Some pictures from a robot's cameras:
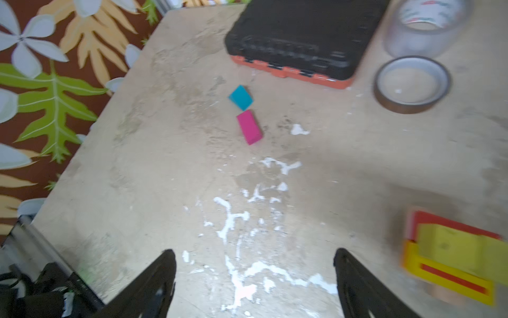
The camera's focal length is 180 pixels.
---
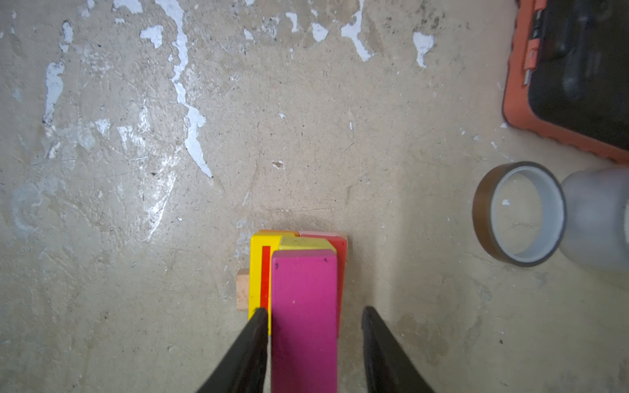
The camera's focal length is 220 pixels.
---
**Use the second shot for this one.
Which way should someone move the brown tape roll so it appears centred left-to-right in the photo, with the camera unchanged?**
Left

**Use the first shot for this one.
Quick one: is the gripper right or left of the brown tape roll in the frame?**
Left

